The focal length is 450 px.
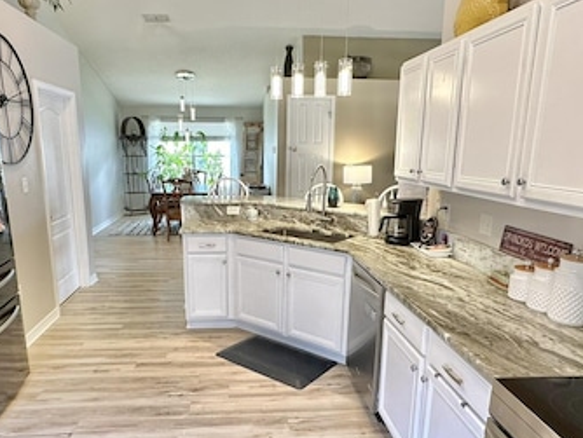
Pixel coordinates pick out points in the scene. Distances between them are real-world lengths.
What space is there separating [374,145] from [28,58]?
15.7ft

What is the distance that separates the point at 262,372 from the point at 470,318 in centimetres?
169

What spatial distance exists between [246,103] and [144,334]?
26.7ft

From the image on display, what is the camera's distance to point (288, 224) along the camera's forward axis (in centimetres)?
400

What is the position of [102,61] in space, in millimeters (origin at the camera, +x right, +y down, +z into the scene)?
(-3333, -2694, 7877)

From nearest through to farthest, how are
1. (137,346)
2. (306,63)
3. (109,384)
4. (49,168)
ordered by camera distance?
(109,384) < (137,346) < (49,168) < (306,63)

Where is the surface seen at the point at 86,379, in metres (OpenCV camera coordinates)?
(-1.38, 1.08, 2.86)

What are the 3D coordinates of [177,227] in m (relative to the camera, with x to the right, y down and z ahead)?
(-2.21, 0.20, 8.45)

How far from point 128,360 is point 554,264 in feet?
8.98

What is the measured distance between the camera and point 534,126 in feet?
5.70

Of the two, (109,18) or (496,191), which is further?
(109,18)

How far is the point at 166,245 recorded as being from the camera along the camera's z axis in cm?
720

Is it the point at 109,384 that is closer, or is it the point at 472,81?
the point at 472,81

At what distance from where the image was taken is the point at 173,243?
7.36m

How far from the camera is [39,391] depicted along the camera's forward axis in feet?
8.83

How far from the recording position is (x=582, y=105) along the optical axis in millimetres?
1521

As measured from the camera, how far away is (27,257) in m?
3.46

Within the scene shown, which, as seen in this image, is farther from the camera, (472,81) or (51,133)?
(51,133)

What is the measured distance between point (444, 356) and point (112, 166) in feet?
30.7

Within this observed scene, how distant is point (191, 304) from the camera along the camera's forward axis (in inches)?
145

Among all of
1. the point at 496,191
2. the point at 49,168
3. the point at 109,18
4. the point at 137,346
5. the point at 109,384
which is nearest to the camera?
the point at 496,191

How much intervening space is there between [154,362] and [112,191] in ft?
24.0

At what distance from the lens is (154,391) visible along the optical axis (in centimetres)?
274
